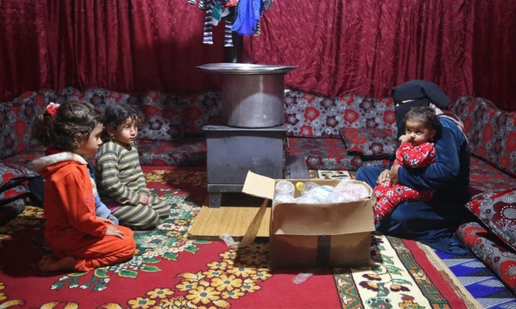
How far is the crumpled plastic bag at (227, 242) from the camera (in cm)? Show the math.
Edge pixels: (220, 235), (237, 247)
True size ≈ 10.9 cm
Apparent size = sqrt((237 - 220)^2 + (247 - 235)^2) = 21 px
Focal length ≈ 460 px
Distance from the camera = focal length * true size / apparent size = 460 * 10.9 / 21 = 238.8 cm
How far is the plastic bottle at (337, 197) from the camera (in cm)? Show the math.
Edge pixels: (325, 199), (350, 199)
True size ≈ 11.6 cm
Apparent size = 350 - 325 = 25 px
Distance from the camera = focal length * true size / apparent size = 460 * 11.6 / 25 = 213.4 cm
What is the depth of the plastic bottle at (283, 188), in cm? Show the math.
Edge pixels: (274, 188), (295, 188)
True size ≈ 10.1 cm
Apparent size = 295 - 274 = 21 px
Distance from the camera = focal length * true size / apparent size = 460 * 10.1 / 21 = 221.2 cm
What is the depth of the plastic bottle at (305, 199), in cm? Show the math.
Edge pixels: (294, 201), (317, 201)
True size ≈ 10.4 cm
Apparent size = 317 - 294 = 23 px
Distance from the camera = focal length * true size / apparent size = 460 * 10.4 / 23 = 208.0 cm
